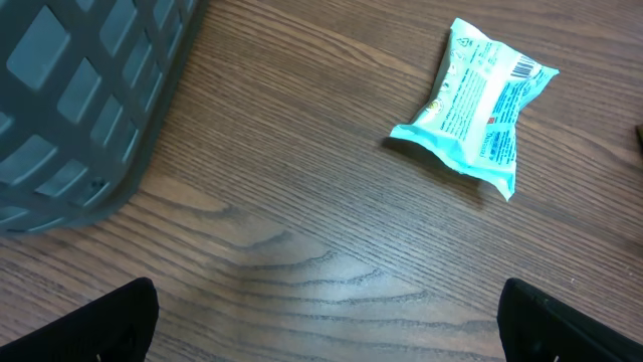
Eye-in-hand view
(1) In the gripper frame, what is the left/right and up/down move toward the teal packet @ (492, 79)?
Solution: The alignment correction needed for the teal packet @ (492, 79) in the gripper's frame is 12.0 centimeters right and 3.6 centimeters up.
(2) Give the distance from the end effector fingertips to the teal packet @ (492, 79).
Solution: The fingertips are 20.9 centimeters from the teal packet @ (492, 79).
